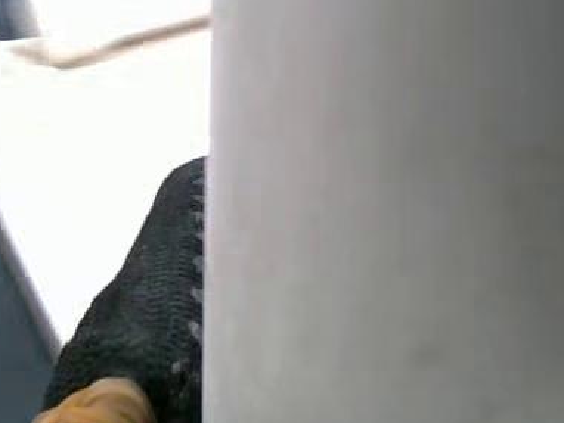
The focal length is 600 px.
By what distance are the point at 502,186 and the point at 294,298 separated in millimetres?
31

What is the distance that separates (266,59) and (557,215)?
44 mm

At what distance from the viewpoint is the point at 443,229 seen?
0.082m

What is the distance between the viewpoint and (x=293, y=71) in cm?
6.6

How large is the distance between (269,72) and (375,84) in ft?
0.057

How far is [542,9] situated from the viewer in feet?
0.228

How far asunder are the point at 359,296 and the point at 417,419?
17 mm

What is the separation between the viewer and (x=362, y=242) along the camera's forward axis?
0.273ft

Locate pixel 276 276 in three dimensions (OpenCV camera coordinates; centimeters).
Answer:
(-0.1, 0.8, 7.3)

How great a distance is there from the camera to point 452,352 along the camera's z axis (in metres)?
0.076

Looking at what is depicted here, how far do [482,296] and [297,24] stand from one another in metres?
0.046

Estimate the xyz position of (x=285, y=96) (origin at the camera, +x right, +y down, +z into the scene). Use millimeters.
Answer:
(0, -13, 67)

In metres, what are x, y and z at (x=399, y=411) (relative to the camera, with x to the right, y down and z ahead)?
(0.014, 0.024, 0.076)

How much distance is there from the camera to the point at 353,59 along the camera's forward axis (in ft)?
0.244

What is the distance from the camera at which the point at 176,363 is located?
0.069m

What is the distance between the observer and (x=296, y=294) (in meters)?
0.073

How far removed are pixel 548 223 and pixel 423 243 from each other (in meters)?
0.017

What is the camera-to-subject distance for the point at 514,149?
0.248 feet
